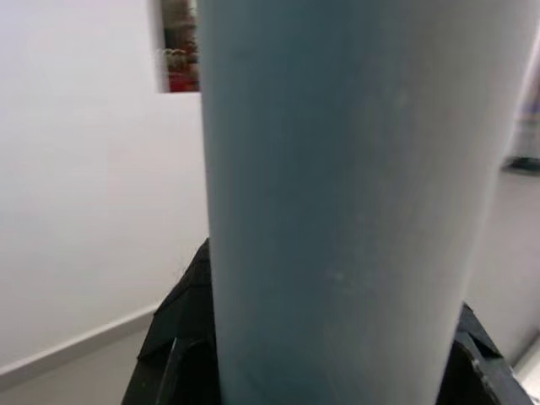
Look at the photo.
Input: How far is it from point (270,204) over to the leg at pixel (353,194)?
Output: About 1.9cm
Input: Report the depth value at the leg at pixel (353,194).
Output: About 7.5cm
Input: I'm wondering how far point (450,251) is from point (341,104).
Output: About 3.6cm
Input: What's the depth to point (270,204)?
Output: About 7.8cm
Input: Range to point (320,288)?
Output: About 8.1cm
